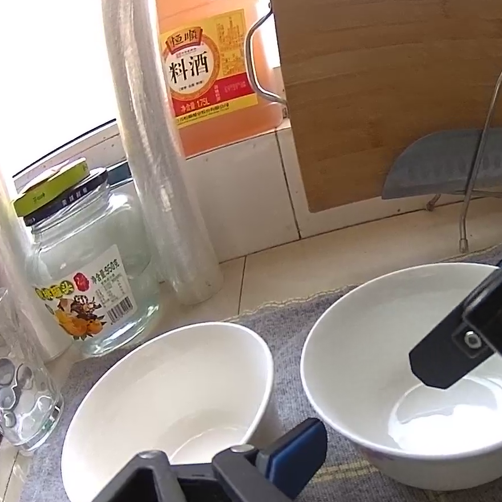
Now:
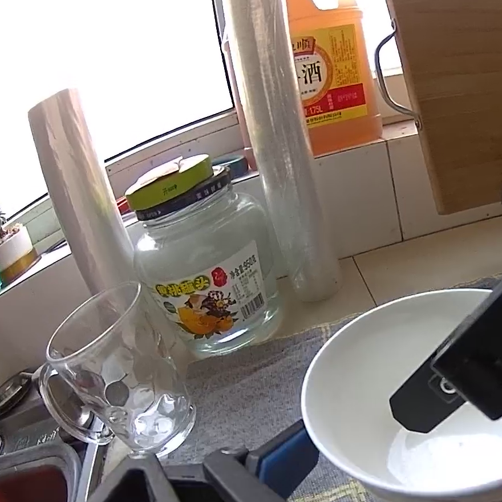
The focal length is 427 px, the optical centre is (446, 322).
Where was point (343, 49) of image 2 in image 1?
[230, 37]
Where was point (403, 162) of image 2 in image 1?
[294, 153]
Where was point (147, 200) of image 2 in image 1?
[25, 208]
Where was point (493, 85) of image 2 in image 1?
[378, 62]
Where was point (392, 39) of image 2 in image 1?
[268, 21]
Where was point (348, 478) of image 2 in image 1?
hidden
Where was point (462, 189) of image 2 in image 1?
[332, 182]
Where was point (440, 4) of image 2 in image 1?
out of view
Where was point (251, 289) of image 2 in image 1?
[115, 293]
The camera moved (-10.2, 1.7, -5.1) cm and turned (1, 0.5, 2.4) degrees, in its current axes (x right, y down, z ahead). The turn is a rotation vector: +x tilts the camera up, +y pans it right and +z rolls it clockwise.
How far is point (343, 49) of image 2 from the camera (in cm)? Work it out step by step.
Match in image 1: (230, 37)
Lens distortion: too large to triangulate
Estimated depth ≈ 32.0 cm
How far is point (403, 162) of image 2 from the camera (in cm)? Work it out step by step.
Match in image 1: (294, 153)
Lens distortion: too large to triangulate
Estimated depth ≈ 39.2 cm
